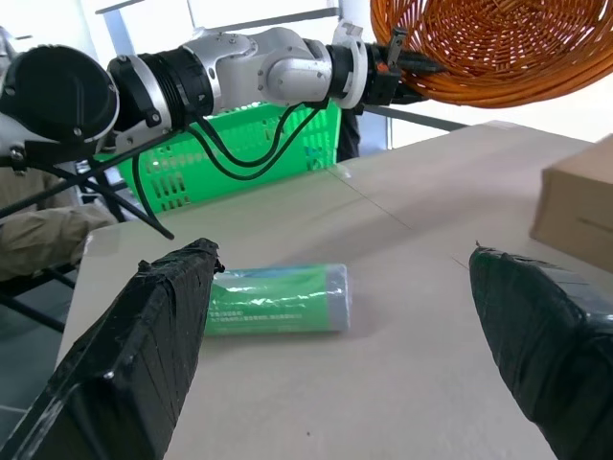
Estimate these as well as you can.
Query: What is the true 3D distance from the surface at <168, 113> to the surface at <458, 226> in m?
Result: The vector from the surface at <168, 113> to the surface at <458, 226> has a length of 0.330 m.
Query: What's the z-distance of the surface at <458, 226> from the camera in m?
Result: The estimated depth of the surface at <458, 226> from the camera is 0.435 m.
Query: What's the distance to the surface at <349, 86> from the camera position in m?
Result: In camera coordinates, the surface at <349, 86> has a depth of 0.353 m.
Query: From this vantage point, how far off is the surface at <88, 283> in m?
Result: Looking through the camera, the surface at <88, 283> is about 0.446 m away.
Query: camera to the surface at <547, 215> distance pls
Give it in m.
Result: The estimated depth of the surface at <547, 215> from the camera is 0.373 m.
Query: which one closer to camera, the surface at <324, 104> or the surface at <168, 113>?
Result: Looking at the surface at <324, 104> and the surface at <168, 113>, what sits nearer the lens is the surface at <168, 113>.
